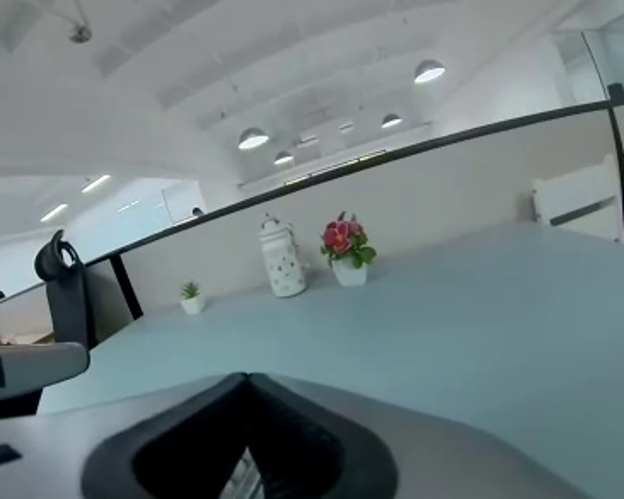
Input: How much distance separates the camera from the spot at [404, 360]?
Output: 297mm
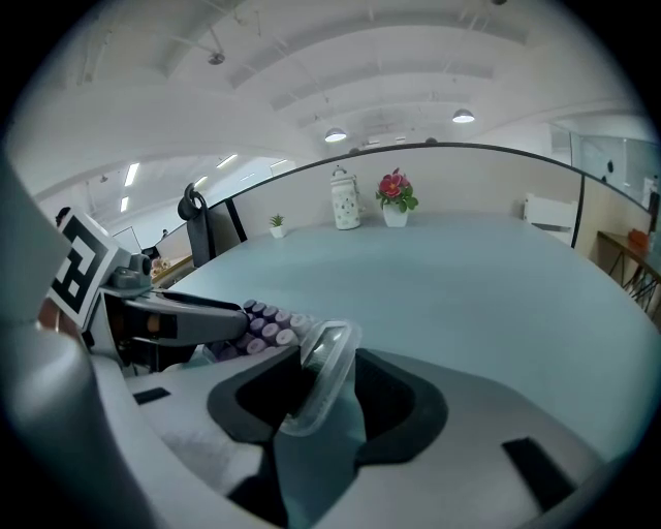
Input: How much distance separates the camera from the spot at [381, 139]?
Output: 4369mm
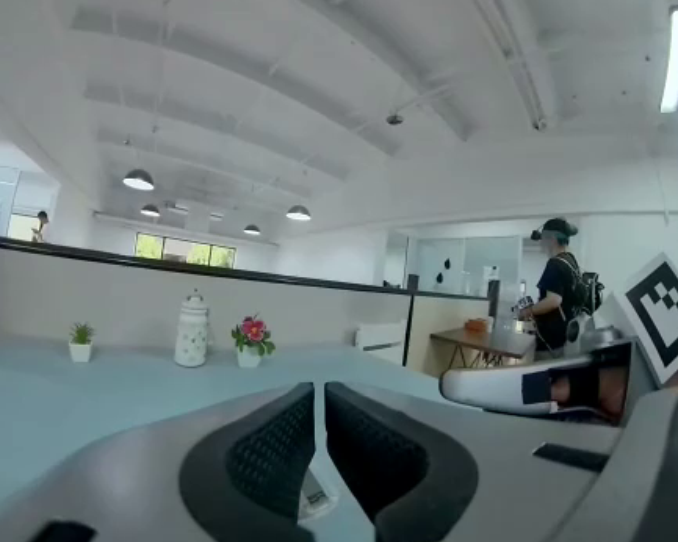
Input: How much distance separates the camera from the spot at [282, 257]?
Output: 6685mm
